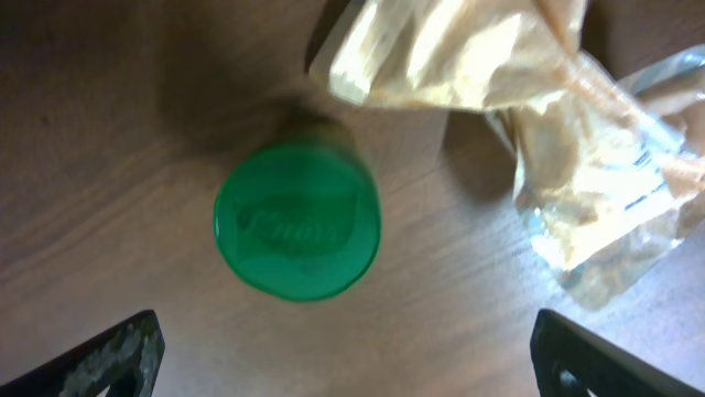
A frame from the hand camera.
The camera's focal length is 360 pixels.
(1) From the gripper's fingertips, what is the position of the green-lidded jar, in centimetres? Axes: x right, y down, z forward.
Solution: (-1.9, -2.6, 4.2)
